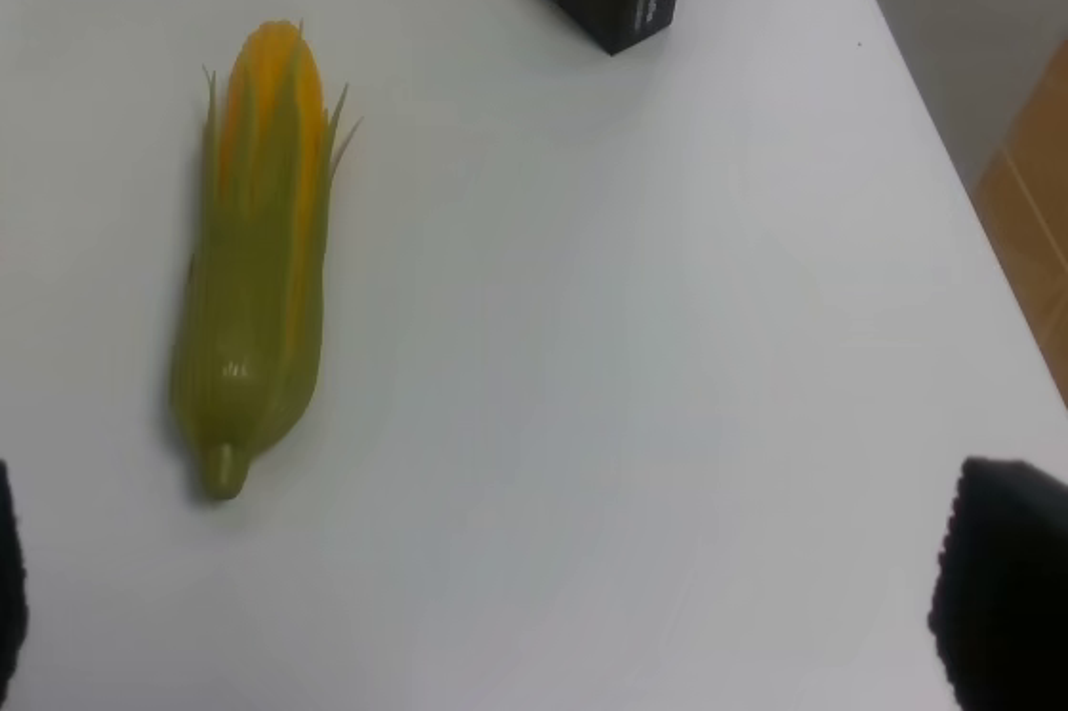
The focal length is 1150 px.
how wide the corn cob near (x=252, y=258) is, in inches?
1.8 in.
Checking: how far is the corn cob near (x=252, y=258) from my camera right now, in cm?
38.1 cm.
